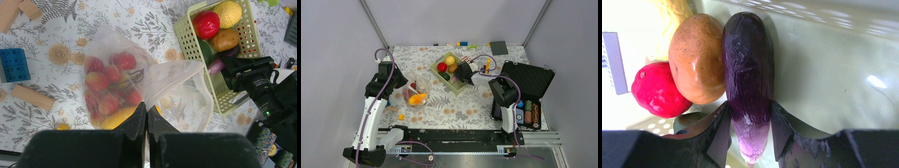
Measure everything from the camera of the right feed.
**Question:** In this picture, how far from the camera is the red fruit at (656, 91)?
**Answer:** The range from the camera to the red fruit at (656, 91) is 16.9 centimetres.

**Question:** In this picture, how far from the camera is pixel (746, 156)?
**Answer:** The range from the camera to pixel (746, 156) is 15.0 centimetres.

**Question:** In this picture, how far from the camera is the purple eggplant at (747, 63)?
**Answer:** The range from the camera to the purple eggplant at (747, 63) is 10.9 centimetres.

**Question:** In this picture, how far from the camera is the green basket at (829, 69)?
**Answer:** The range from the camera to the green basket at (829, 69) is 11.4 centimetres.

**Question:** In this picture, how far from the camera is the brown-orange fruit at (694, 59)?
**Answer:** The range from the camera to the brown-orange fruit at (694, 59) is 12.5 centimetres.

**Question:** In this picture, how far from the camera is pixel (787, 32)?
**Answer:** The range from the camera to pixel (787, 32) is 12.6 centimetres.

